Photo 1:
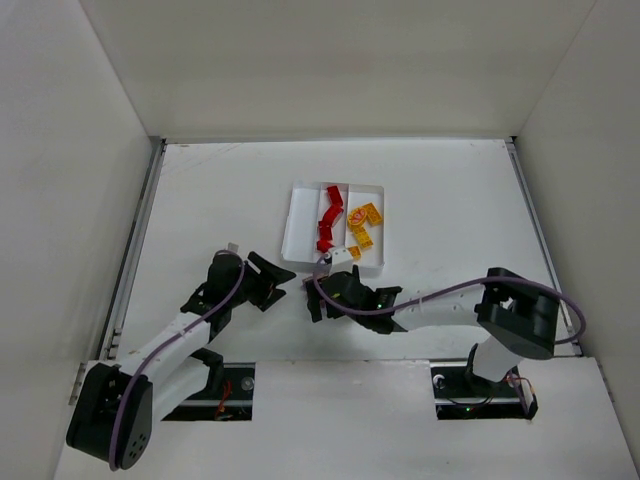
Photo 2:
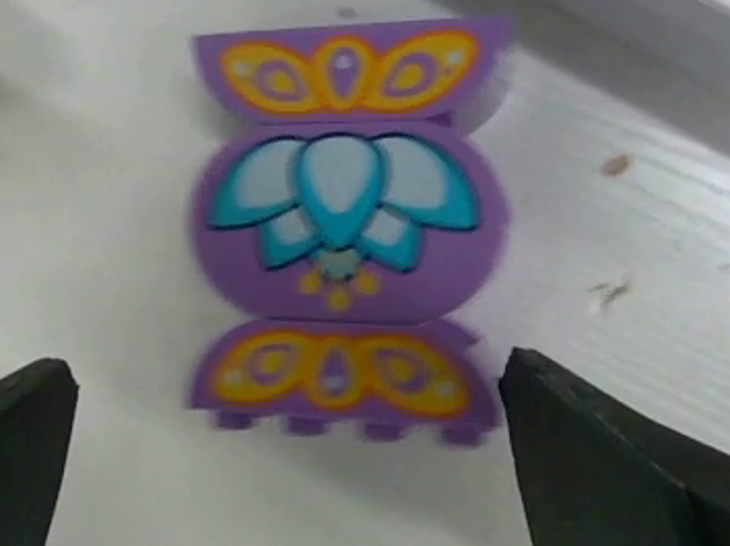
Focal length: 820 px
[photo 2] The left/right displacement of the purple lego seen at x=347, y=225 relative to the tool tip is 1 cm right.
